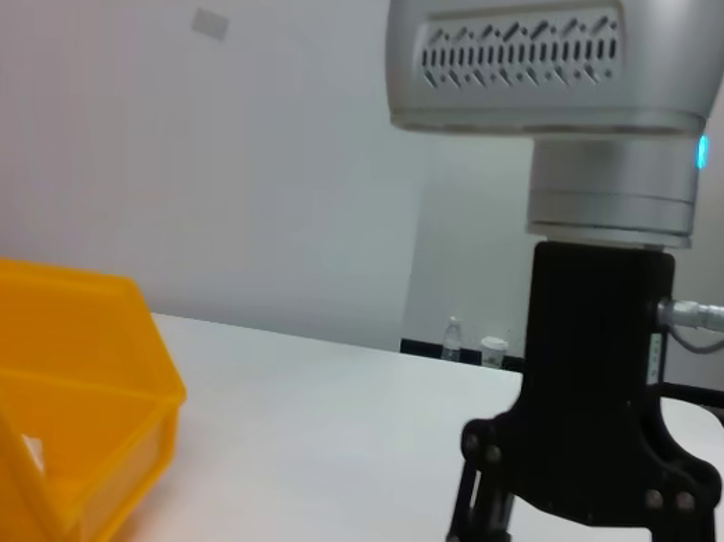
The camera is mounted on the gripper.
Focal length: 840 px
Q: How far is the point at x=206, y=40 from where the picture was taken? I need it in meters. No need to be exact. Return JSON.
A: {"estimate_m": 0.73}
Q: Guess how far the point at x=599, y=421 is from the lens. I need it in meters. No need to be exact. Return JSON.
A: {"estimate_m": 0.27}
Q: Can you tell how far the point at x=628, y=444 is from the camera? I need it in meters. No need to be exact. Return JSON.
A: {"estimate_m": 0.27}
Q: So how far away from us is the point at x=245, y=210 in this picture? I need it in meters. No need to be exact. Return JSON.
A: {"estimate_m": 0.77}
